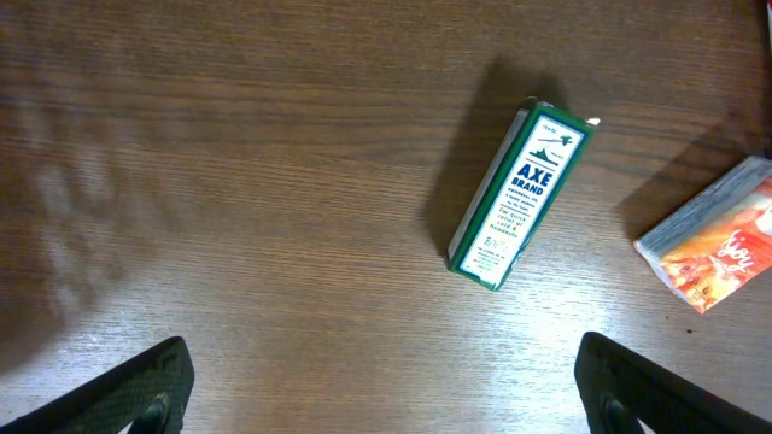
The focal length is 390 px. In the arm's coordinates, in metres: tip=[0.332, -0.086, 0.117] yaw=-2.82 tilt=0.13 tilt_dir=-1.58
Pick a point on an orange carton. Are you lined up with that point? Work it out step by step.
Orange carton: at (706, 248)
Where the gripper would land: (375, 204)
Gap right in the image ≈ 0.171 m
Gap up in the image ≈ -0.016 m
Image right, in the arm's axes = (cos(yaw), sin(yaw)) = (cos(-2.82), sin(-2.82)) = (-0.949, -0.316)
Image up, in the arm's axes = (-sin(yaw), cos(yaw)) = (0.316, -0.949)
Move = gap right × image right + gap up × image up = 0.171 × (-0.949, -0.316) + (-0.016) × (0.316, -0.949) = (-0.167, -0.039) m
Target = tip + move = (0.332, -0.086) + (-0.167, -0.039) = (0.165, -0.125) m
Length of the move = √((-0.167)² + (-0.039)²) = 0.171 m
Lined up (within 0.02 m)? 0.171 ≥ 0.02, so no
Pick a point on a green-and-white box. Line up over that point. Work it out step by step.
Green-and-white box: at (548, 136)
Where the gripper would land: (375, 204)
Gap right in the image ≈ 0.078 m
Gap up in the image ≈ 0.040 m
Image right, in the arm's axes = (cos(yaw), sin(yaw)) = (cos(-2.82), sin(-2.82)) = (-0.949, -0.316)
Image up, in the arm's axes = (-sin(yaw), cos(yaw)) = (0.316, -0.949)
Move = gap right × image right + gap up × image up = 0.078 × (-0.949, -0.316) + 0.040 × (0.316, -0.949) = (-0.061, -0.063) m
Target = tip + move = (0.332, -0.086) + (-0.061, -0.063) = (0.271, -0.149) m
Length of the move = √((-0.061)² + (-0.063)²) = 0.088 m
Lined up to begin with (within 0.02 m)? 0.088 ≥ 0.02, so no
